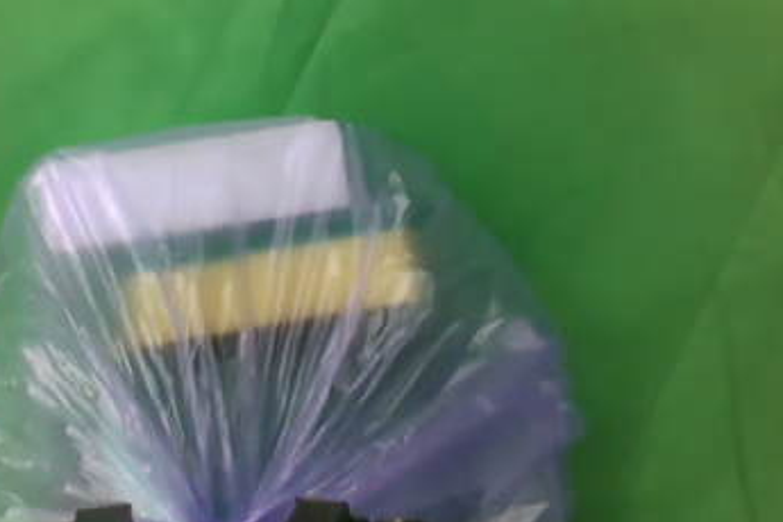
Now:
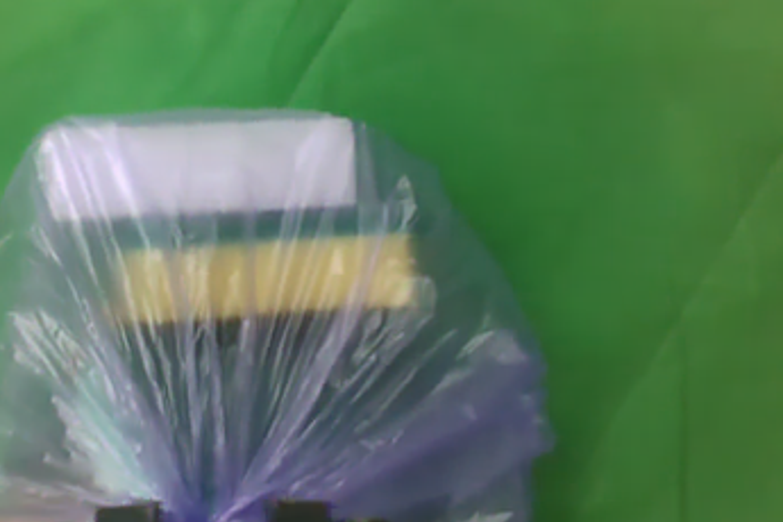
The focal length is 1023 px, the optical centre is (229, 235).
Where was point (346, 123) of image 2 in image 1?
[331, 125]
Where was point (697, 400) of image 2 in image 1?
[744, 369]
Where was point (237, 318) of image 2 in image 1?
[234, 332]
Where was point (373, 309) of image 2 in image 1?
[373, 309]
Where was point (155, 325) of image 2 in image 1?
[155, 346]
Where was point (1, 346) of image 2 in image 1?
[13, 381]
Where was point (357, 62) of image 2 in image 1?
[351, 63]
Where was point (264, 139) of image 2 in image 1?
[250, 151]
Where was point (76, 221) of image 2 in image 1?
[71, 251]
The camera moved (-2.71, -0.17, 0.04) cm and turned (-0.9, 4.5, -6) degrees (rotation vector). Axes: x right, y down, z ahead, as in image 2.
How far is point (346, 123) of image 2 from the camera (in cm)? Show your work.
Same point in image 1: (331, 125)
Lens distortion: small
Corrected for the turn = (331, 125) rotated by (0.9, -4.5, 6) degrees = (262, 116)
Disparity in x = 262 - 346 = -84 px
Pixels from centre = 262 - 229 = 33 px
Depth = (focal length * move right - pixels from centre * move ahead) / disparity = (1023 * (-2.71) - 33 * 0.04) / (-84) = (-2772.33 - 1.32) / (-84) = -2773.65 / (-84) = 33.0 cm
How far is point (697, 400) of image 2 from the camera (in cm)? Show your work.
Same point in image 1: (744, 369)
Lens distortion: small
Corrected for the turn = (744, 369) rotated by (0.9, -4.5, 6) degrees = (631, 395)
Disparity in x = 631 - 697 = -66 px
Pixels from centre = 631 - 229 = 402 px
Depth = (focal length * move right - pixels from centre * move ahead) / disparity = (1023 * (-2.71) - 402 * 0.04) / (-66) = (-2772.33 - 16.08) / (-66) = -2788.41 / (-66) = 42.2 cm
